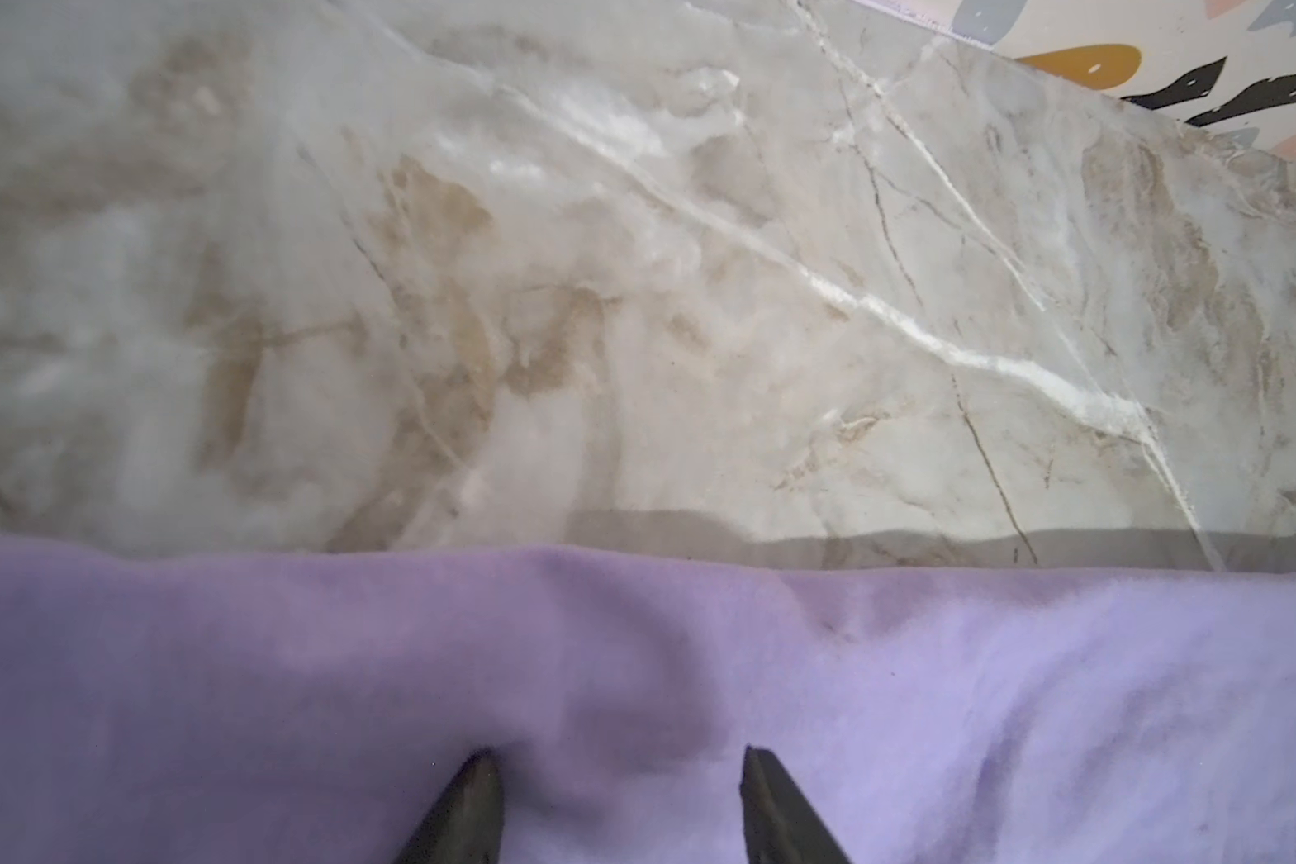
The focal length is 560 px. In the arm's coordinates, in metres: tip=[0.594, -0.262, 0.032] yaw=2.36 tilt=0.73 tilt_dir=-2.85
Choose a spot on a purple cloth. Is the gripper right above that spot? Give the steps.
Purple cloth: pixel (1043, 723)
Where the gripper would land: (603, 776)
Gap right in the picture ≈ 0.119 m
Gap up in the picture ≈ -0.004 m
Picture right, in the arm's axes = (cos(yaw), sin(yaw)) = (cos(2.36), sin(2.36)) = (-0.710, 0.704)
Picture up, in the arm's axes = (-sin(yaw), cos(yaw)) = (-0.704, -0.710)
Move = gap right × picture right + gap up × picture up = 0.119 × (-0.710, 0.704) + (-0.004) × (-0.704, -0.710) = (-0.082, 0.087) m
New position = tip + move = (0.594, -0.262) + (-0.082, 0.087) = (0.512, -0.175) m
Length of the move = √((-0.082)² + 0.087²) = 0.120 m
Lined up (within 0.02 m)? 0.120 ≥ 0.02, so no
